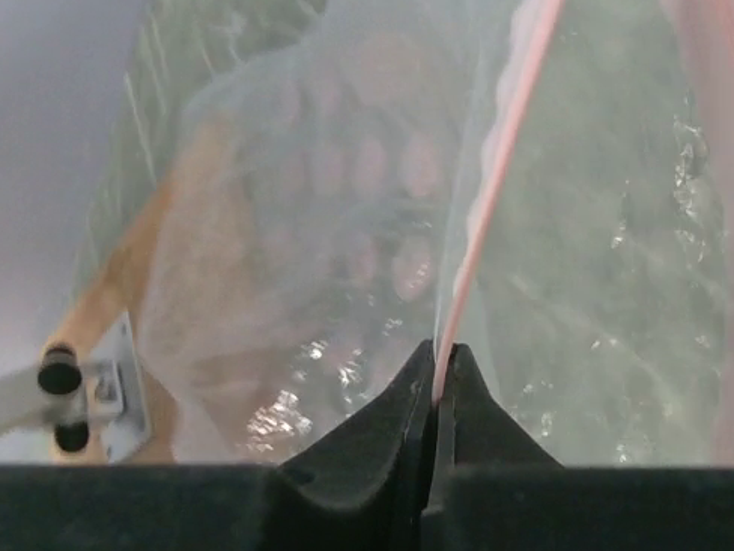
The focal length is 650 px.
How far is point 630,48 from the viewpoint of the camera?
20.6cm

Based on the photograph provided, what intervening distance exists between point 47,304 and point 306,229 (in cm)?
43.8

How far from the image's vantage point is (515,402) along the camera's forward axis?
24.6 centimetres

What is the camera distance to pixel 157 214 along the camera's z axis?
0.477 metres

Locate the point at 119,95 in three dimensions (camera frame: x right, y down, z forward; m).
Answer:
(-0.200, -0.148, 0.572)

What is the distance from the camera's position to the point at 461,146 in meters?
0.270

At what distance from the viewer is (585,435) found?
221mm

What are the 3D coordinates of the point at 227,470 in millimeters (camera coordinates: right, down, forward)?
(-7, 10, 35)

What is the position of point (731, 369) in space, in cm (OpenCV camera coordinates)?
(10.9, 2.8, 18.1)

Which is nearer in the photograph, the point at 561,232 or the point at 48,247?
the point at 561,232

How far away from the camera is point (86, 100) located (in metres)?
0.573

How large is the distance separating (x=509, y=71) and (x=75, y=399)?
40.1 cm

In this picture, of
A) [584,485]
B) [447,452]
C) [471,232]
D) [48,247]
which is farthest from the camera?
[48,247]

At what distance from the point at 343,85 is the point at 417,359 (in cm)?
23.1

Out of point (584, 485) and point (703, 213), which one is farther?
point (703, 213)

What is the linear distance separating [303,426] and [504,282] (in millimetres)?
158

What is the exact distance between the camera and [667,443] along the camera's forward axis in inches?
7.76

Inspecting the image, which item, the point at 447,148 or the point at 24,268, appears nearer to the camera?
the point at 447,148

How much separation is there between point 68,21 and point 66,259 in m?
0.228

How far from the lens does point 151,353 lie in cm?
48.6

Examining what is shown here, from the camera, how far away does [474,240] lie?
0.863 feet

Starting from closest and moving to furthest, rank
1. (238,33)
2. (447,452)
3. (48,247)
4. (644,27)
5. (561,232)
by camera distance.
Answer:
(447,452), (644,27), (561,232), (238,33), (48,247)

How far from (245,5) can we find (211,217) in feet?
0.425
